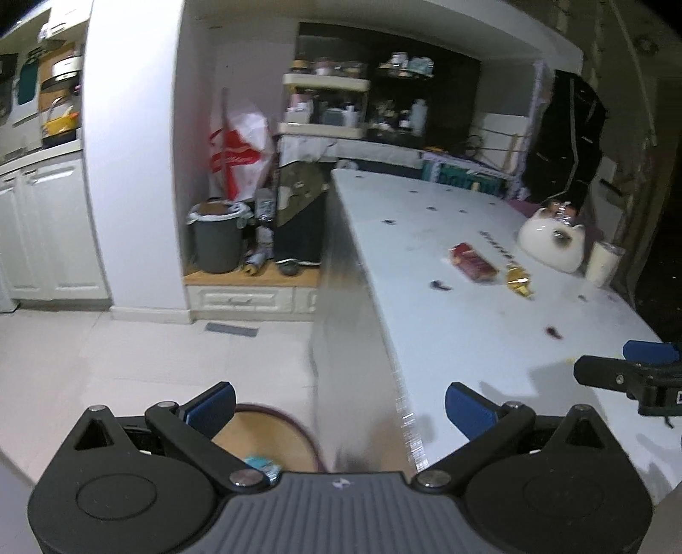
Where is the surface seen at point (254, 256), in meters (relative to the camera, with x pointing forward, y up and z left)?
(1.345, 0.241, 0.383)

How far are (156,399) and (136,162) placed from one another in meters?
0.910

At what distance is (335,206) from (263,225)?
0.620 metres

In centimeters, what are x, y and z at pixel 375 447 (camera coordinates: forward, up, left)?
(35.7, -16.3, -4.1)

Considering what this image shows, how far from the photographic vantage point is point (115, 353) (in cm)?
115.8

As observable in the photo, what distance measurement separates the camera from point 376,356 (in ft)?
1.228

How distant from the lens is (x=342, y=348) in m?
0.629

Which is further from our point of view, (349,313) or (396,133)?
(396,133)

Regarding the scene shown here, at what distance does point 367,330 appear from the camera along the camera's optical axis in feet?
1.396

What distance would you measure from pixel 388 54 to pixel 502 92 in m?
0.569

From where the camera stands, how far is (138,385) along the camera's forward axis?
3.478 ft

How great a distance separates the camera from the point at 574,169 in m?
1.040

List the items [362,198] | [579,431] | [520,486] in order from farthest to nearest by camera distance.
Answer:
[362,198] > [579,431] > [520,486]

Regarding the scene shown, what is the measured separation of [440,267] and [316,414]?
73.1cm

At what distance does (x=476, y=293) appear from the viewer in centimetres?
45.9

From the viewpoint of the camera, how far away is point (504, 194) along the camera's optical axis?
3.953 ft

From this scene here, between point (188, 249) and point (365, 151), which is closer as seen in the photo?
point (365, 151)

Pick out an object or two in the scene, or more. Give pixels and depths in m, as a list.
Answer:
- grey bin (215,240): 1.218 m
- red-and-white bag (239,157): 1.206 m
- round brown-rimmed bin (273,434): 0.541 m
